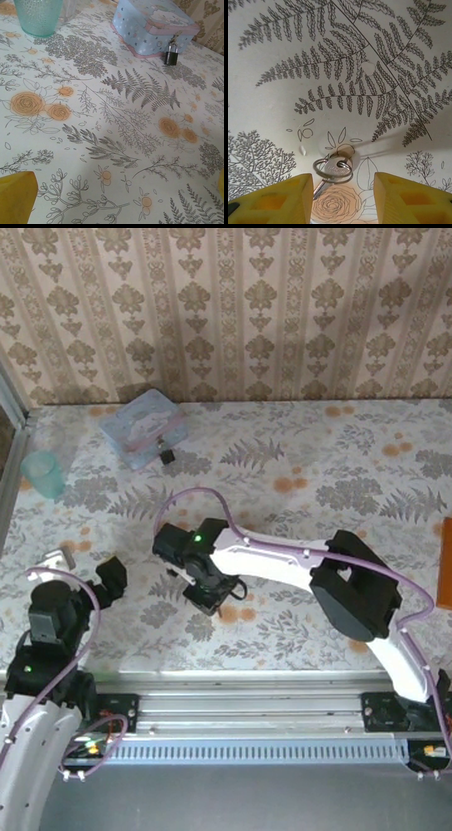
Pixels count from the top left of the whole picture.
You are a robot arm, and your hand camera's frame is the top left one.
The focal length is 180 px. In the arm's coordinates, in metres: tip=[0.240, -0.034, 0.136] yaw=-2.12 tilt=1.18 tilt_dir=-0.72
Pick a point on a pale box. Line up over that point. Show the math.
Pale box: pixel (152, 26)
Going straight down, the gripper lands at: (80, 219)
Gap right in the picture ≈ 0.071 m
Gap up in the picture ≈ 0.305 m
Picture right, in the arm's axes = (cos(yaw), sin(yaw)) = (cos(-2.12), sin(-2.12)) = (-0.522, -0.853)
Picture up, in the arm's axes = (-sin(yaw), cos(yaw)) = (0.853, -0.522)
Move = gap right * picture right + gap up * picture up = 0.071 * (-0.522, -0.853) + 0.305 * (0.853, -0.522) = (0.223, -0.220) m
Target = tip + move = (0.240, -0.034) + (0.223, -0.220) = (0.463, -0.254) m
Distance to move = sqrt(0.223^2 + (-0.220)^2) = 0.313 m
Lined up to begin with (within 0.02 m)? 0.313 >= 0.02, so no
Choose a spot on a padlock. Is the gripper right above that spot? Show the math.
Padlock: pixel (171, 52)
Going straight down, the gripper lands at: (80, 219)
Gap right in the picture ≈ 0.148 m
Gap up in the picture ≈ 0.332 m
Picture right, in the arm's axes = (cos(yaw), sin(yaw)) = (cos(-2.12), sin(-2.12)) = (-0.522, -0.853)
Picture up, in the arm's axes = (-sin(yaw), cos(yaw)) = (0.853, -0.522)
Move = gap right * picture right + gap up * picture up = 0.148 * (-0.522, -0.853) + 0.332 * (0.853, -0.522) = (0.206, -0.300) m
Target = tip + move = (0.240, -0.034) + (0.206, -0.300) = (0.446, -0.334) m
Distance to move = sqrt(0.206^2 + (-0.300)^2) = 0.364 m
Lined up (within 0.02 m)? 0.364 >= 0.02, so no
